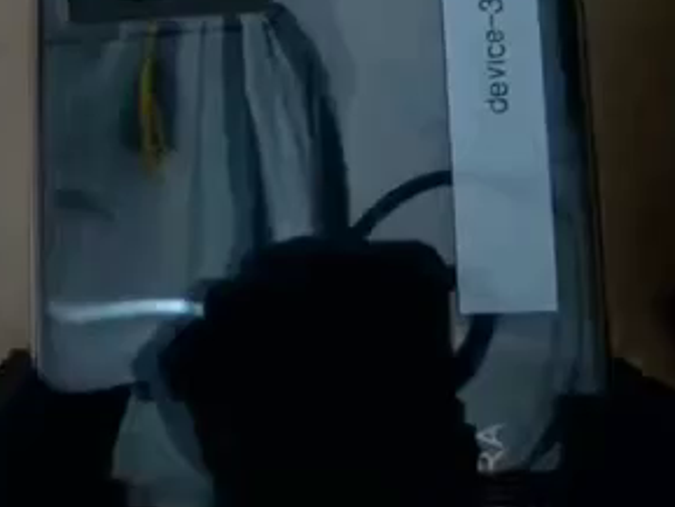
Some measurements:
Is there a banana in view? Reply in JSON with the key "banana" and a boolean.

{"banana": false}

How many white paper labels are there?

There is one white paper label.

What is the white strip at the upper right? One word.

Label

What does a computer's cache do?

Stores frequently used data for quick access

Which of these is closer to the viewer: the spot at (620, 61) or the spot at (442, 241)?

spot at (442, 241)

How far back from the lens is the spot at (279, 139) in m?

0.090

